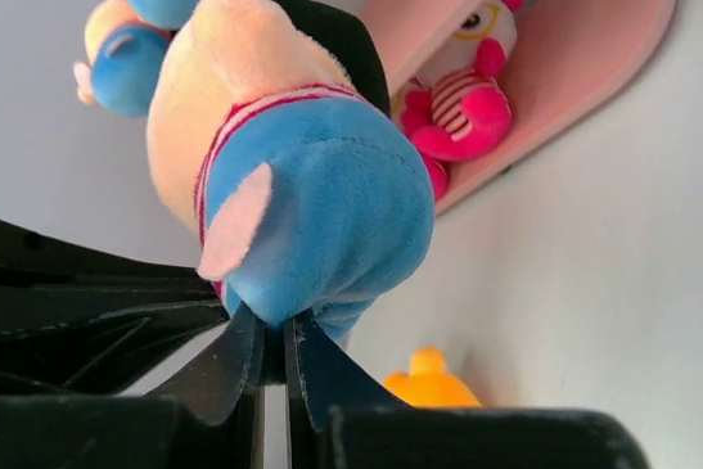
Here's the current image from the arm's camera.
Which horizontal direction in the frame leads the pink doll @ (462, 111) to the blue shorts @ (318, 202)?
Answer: Left.
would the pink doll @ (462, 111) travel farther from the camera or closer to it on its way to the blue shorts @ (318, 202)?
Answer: Closer.
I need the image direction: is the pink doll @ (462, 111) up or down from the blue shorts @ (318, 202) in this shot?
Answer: Up.
